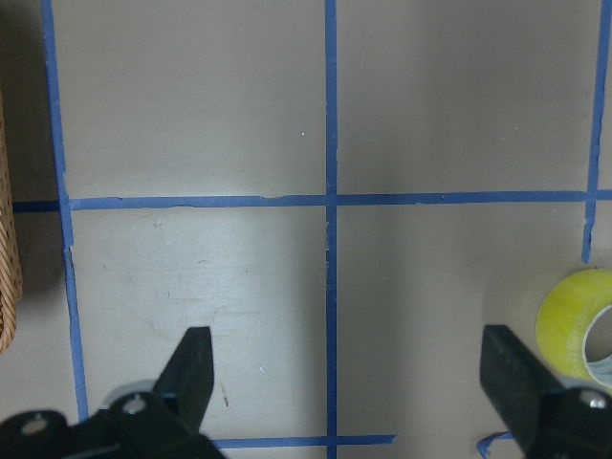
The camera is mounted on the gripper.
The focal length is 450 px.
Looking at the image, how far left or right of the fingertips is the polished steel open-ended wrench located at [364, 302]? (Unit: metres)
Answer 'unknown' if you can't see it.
unknown

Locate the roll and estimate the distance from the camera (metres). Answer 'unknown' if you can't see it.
[579, 326], 0.379 m

